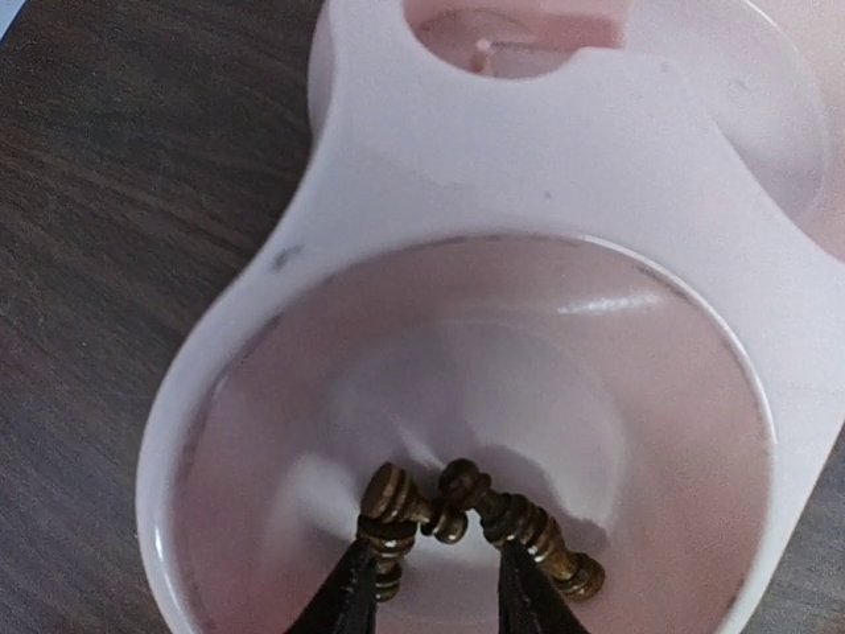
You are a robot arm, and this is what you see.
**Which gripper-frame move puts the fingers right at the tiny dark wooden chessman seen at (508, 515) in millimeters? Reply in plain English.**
To land the fingertips on the tiny dark wooden chessman seen at (508, 515), translate the gripper 18 millimetres right, 0 millimetres up and 14 millimetres forward.

